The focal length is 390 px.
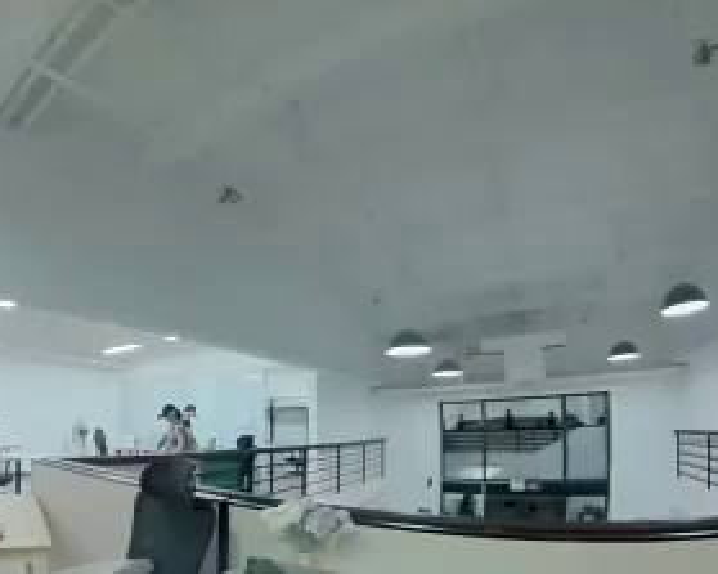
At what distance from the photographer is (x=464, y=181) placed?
4.034 m

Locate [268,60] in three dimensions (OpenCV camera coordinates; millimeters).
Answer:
(-489, -1518, 2460)

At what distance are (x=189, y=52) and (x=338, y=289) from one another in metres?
3.823

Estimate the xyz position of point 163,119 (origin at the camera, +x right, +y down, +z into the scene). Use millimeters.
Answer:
(-1347, -1322, 2613)

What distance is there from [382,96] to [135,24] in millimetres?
1767

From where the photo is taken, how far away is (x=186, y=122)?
2.691 meters

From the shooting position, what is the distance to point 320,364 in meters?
5.344

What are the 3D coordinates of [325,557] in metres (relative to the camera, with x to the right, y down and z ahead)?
(-0.048, 0.850, 1.072)

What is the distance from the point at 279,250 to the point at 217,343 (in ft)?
4.766

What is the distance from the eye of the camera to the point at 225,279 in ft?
12.489

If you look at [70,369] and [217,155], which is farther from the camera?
[70,369]

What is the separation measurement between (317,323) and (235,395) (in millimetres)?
1789

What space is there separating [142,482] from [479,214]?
4.278 metres

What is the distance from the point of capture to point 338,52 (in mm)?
2547

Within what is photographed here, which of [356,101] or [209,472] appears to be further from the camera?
[209,472]

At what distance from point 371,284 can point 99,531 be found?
481.8 cm

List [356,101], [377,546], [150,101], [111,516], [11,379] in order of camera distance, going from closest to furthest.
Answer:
1. [377,546]
2. [111,516]
3. [150,101]
4. [356,101]
5. [11,379]

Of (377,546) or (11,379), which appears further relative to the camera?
(11,379)

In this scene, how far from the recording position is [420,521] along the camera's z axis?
3.534 feet

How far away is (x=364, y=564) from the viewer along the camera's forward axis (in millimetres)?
1035

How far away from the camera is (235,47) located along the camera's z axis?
90.31 inches

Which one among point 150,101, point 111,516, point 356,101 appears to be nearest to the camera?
point 111,516

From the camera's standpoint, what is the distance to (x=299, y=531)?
1023mm
